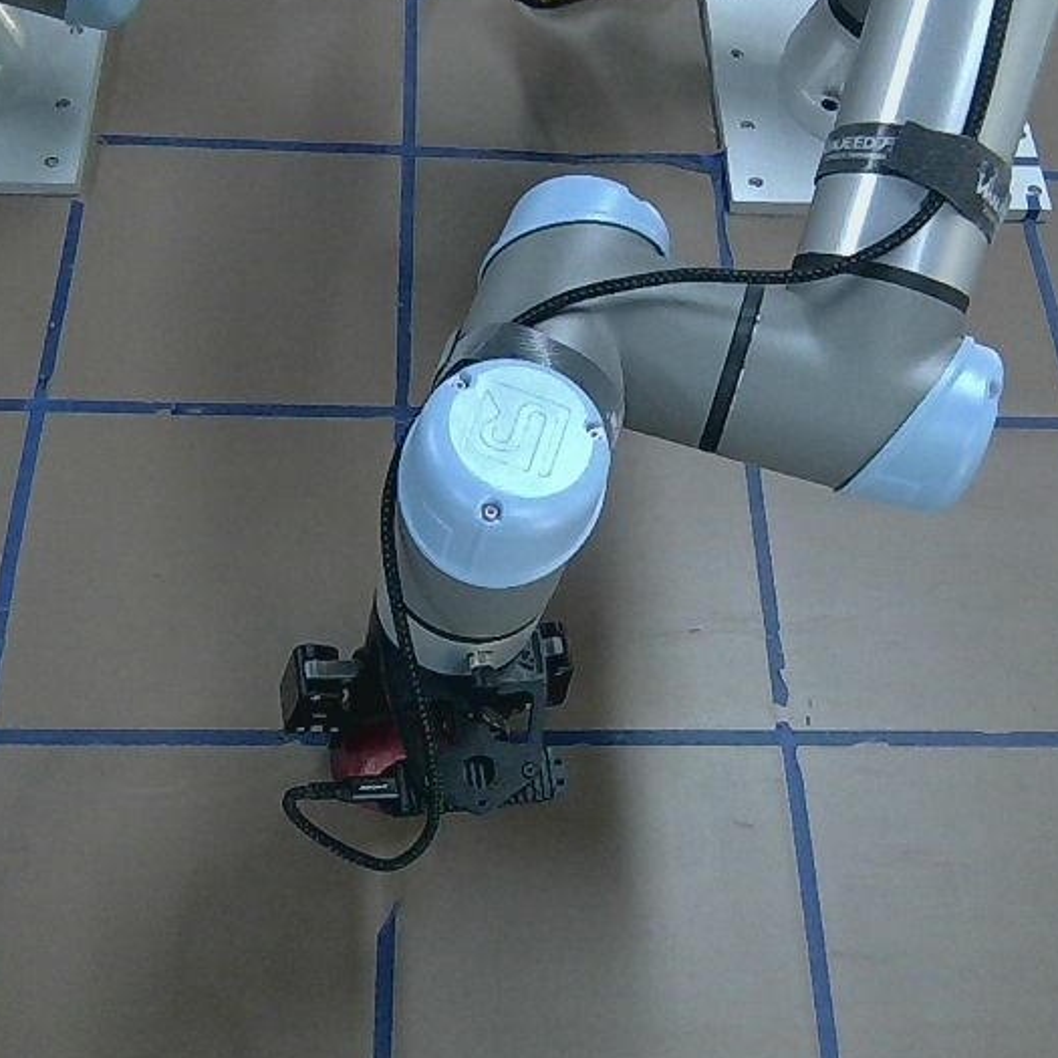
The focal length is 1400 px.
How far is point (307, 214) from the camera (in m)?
1.05
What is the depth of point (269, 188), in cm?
106.1
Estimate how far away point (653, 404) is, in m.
0.58
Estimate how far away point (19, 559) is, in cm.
90.1
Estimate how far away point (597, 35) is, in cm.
115.4
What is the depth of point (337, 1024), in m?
0.77
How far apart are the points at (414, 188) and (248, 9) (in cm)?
23.6
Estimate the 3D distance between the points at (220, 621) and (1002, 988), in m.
0.51
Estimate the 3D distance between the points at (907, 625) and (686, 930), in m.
0.25
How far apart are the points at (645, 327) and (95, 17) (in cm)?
54.4
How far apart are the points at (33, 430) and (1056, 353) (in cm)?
73.0
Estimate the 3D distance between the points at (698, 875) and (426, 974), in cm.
16.8
